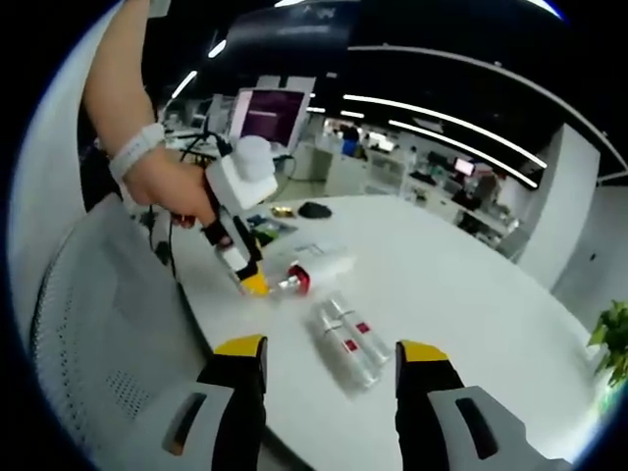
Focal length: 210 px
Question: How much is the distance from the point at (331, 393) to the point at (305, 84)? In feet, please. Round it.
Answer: approximately 16 feet

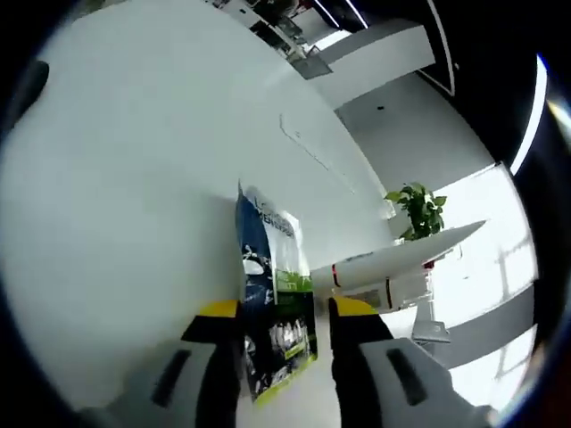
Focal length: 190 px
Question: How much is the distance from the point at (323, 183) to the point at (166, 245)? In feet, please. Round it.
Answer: approximately 1 foot

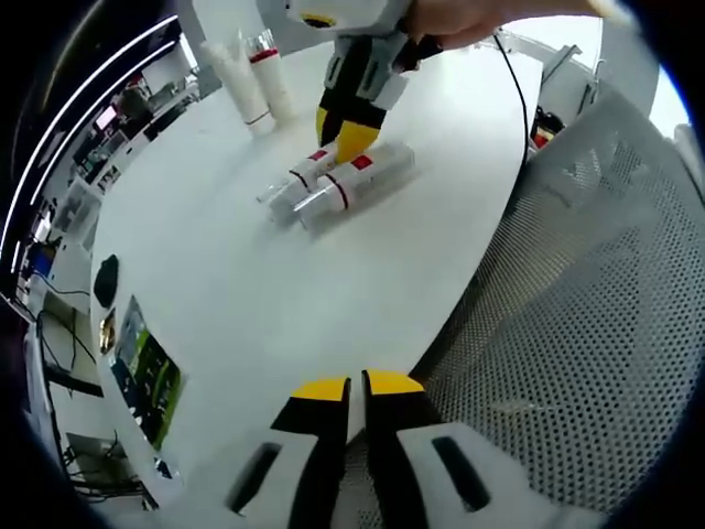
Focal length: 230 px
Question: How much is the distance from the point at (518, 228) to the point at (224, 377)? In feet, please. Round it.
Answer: approximately 1 foot

